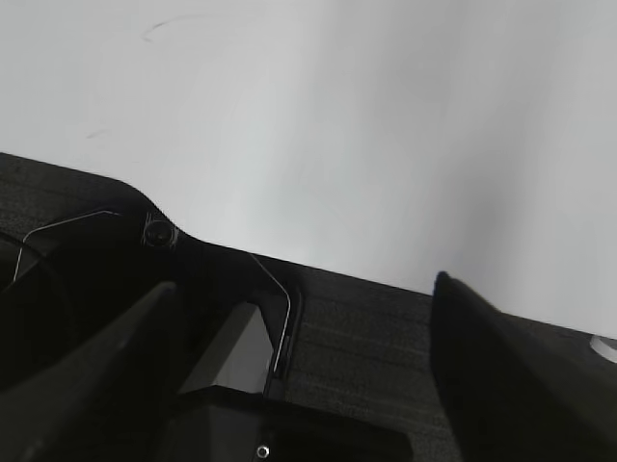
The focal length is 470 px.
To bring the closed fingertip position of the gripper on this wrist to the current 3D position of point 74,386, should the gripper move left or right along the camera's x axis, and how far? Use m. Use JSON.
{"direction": "left", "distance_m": 0.035}

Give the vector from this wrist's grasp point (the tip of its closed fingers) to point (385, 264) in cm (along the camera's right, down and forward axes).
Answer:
(4.7, 0.6, 17.0)

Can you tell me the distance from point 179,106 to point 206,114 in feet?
0.06

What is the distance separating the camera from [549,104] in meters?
0.28

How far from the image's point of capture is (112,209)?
1035 mm

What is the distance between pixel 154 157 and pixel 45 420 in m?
0.24

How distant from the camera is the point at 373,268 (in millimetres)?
292

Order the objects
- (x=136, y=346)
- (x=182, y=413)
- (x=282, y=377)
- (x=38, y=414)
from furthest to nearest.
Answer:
(x=282, y=377), (x=182, y=413), (x=136, y=346), (x=38, y=414)

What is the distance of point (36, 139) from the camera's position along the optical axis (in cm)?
29.4

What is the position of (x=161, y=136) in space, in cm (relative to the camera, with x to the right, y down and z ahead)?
(-9.1, -4.7, 29.1)

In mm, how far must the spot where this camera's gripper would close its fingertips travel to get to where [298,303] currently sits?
940

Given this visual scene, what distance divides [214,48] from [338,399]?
94.0 centimetres

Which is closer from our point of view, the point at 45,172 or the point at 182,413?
the point at 182,413

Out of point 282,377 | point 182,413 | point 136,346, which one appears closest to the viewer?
point 136,346

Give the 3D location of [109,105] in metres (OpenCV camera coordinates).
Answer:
(-0.123, -0.066, 0.291)

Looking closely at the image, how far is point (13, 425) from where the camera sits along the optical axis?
6.3 cm

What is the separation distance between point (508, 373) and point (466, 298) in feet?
0.09

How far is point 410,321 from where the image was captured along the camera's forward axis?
104.3 centimetres

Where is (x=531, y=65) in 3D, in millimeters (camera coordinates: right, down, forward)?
(129, -87, 279)

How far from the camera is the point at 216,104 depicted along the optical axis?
0.29 meters

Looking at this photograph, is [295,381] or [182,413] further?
[295,381]

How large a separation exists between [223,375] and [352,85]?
592 millimetres

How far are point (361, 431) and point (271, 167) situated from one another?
0.16 metres

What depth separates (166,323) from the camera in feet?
0.34

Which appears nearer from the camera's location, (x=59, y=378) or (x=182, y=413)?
(x=59, y=378)

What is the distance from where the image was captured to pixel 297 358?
105.8cm

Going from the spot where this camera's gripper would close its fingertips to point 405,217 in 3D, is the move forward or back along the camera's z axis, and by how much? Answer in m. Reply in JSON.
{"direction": "forward", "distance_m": 0.167}
